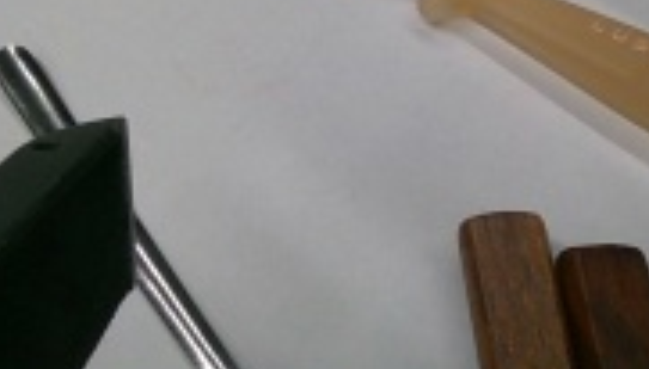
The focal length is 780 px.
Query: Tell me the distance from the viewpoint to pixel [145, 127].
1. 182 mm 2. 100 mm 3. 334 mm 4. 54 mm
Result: 1
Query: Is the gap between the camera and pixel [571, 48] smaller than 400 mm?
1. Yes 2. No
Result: 1
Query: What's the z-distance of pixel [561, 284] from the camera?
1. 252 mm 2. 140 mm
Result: 2
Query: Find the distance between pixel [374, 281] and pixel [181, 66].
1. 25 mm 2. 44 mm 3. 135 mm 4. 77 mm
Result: 4
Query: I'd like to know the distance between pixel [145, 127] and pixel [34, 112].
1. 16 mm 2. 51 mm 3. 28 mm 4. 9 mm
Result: 3
